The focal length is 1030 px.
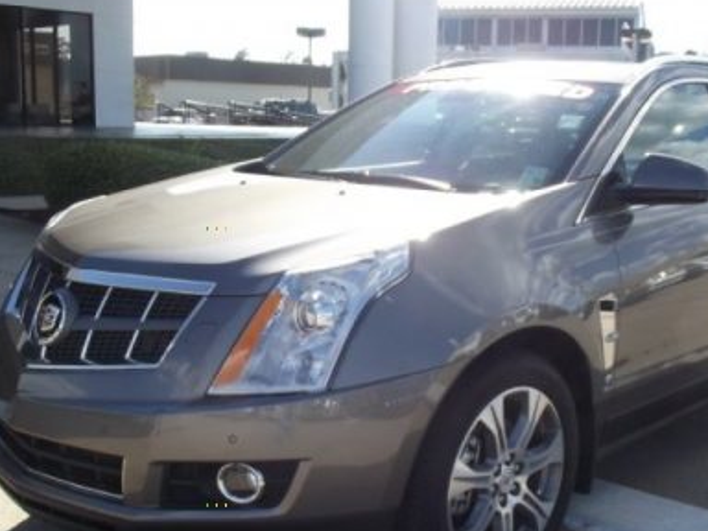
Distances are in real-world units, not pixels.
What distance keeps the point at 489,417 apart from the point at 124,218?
4.68 ft

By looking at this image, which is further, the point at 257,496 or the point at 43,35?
the point at 43,35

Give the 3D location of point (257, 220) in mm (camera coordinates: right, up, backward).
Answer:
(-312, 146, -3366)

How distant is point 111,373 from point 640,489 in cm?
245

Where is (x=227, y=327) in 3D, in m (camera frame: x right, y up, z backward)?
(-0.35, -0.17, -2.85)

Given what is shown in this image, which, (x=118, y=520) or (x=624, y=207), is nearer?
(x=118, y=520)

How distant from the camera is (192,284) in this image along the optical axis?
2.94 meters

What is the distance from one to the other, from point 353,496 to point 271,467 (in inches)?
9.6

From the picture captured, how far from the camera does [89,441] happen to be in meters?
2.90

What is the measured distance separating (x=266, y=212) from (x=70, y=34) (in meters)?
20.5

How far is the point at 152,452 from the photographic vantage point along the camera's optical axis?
2804 mm

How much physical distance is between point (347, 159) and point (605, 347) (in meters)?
1.41

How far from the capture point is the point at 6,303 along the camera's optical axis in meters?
3.65

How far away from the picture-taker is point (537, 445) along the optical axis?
344 cm

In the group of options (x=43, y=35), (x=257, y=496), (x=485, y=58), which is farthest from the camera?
(x=43, y=35)

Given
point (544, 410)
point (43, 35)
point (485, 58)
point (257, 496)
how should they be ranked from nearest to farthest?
point (257, 496) < point (544, 410) < point (485, 58) < point (43, 35)

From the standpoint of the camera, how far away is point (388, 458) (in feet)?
9.44

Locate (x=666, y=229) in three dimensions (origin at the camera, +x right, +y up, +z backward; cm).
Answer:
(120, 14, -389)

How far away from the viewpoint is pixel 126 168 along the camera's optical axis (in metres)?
10.6

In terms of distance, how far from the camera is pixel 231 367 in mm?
2814

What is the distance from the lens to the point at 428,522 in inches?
118

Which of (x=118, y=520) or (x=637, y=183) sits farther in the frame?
(x=637, y=183)

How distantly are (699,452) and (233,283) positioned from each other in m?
2.89
